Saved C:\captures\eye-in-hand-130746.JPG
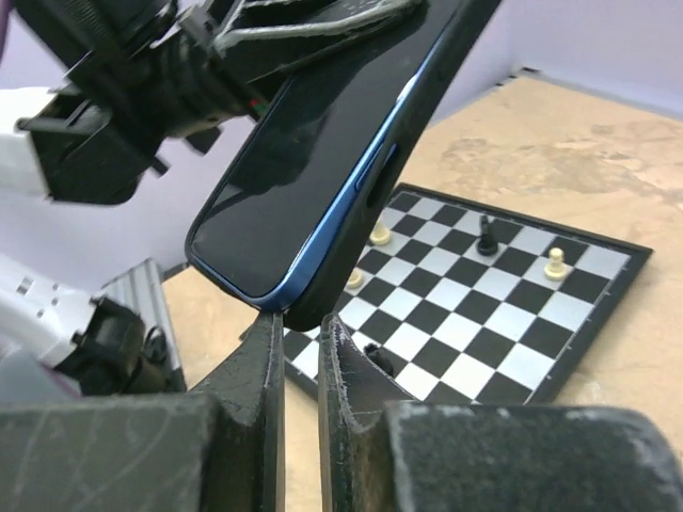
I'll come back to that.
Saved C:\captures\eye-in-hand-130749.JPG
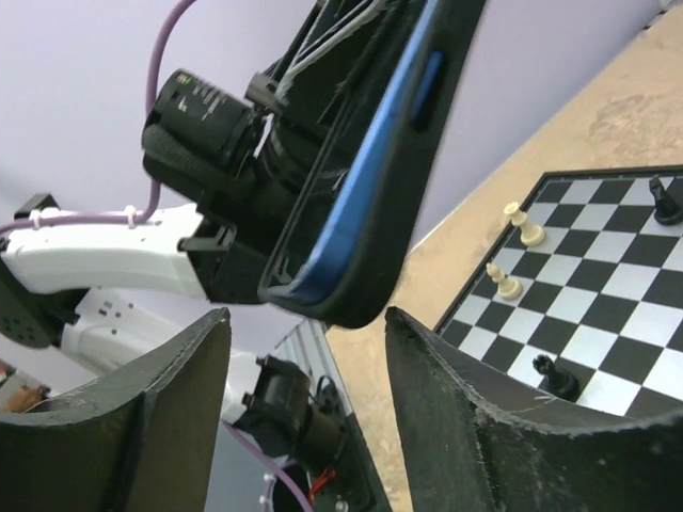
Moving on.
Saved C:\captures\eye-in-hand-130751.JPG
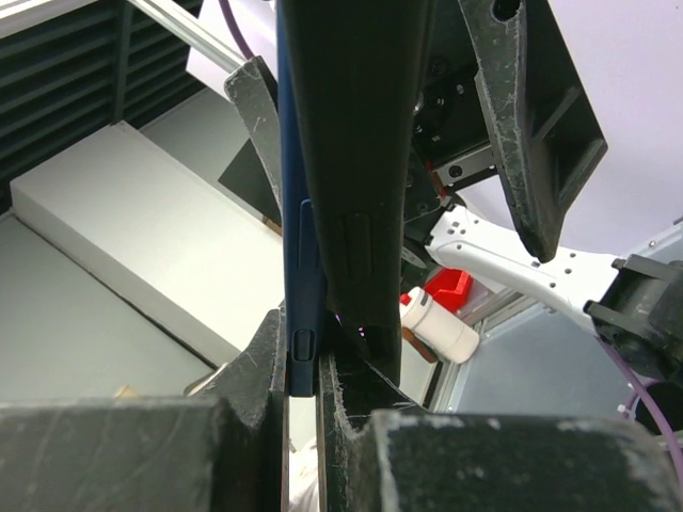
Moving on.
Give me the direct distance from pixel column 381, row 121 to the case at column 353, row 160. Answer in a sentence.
distance from pixel column 381, row 121 to the case at column 353, row 160 is roughly 0.008m
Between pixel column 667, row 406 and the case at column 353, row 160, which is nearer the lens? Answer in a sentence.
Out of the case at column 353, row 160 and pixel column 667, row 406, closest to the camera is the case at column 353, row 160.
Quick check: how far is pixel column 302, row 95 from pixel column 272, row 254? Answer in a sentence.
Pixel column 272, row 254 lies at a distance from pixel column 302, row 95 of about 2.952m.
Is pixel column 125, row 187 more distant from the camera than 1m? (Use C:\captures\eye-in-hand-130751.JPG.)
yes
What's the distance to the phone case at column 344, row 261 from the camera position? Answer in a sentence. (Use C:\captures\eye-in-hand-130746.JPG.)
Seen from the camera, the phone case at column 344, row 261 lies at a depth of 0.136m.
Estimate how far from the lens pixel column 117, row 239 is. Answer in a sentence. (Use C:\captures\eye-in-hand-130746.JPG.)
Looking through the camera, pixel column 117, row 239 is about 0.723m away.
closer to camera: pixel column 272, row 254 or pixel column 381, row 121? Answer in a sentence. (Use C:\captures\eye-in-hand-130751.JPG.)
The nearer to the camera, of pixel column 272, row 254 and pixel column 381, row 121, is pixel column 381, row 121.
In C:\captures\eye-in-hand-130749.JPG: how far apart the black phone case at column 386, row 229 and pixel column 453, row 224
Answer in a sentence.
Between the black phone case at column 386, row 229 and pixel column 453, row 224, the distance is 0.641m.
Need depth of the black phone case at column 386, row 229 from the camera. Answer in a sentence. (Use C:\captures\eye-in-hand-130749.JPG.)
The camera is separated from the black phone case at column 386, row 229 by 0.096m.
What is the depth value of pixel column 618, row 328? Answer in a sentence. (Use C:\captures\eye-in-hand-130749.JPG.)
Relative to the camera, pixel column 618, row 328 sits at a depth of 0.403m.
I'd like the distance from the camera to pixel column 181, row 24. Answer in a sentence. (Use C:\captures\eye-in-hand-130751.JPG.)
The picture puts pixel column 181, row 24 at a depth of 0.729m.
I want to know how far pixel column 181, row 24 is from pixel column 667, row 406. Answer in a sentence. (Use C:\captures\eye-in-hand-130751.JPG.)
A straight line from pixel column 181, row 24 to pixel column 667, row 406 would be 0.822m long.
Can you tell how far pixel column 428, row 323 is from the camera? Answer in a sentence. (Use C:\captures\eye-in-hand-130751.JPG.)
Pixel column 428, row 323 has a depth from the camera of 0.910m.
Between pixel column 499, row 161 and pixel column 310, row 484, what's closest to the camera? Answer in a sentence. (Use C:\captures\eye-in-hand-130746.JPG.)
Weighing pixel column 499, row 161 against pixel column 310, row 484 for camera distance, the nearer is pixel column 310, row 484.
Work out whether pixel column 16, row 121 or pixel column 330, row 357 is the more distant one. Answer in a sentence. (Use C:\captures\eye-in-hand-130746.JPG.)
Out of pixel column 16, row 121 and pixel column 330, row 357, the one further from the camera is pixel column 16, row 121.
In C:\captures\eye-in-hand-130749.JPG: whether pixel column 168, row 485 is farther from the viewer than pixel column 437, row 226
no
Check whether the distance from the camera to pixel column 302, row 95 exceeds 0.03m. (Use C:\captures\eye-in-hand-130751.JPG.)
yes
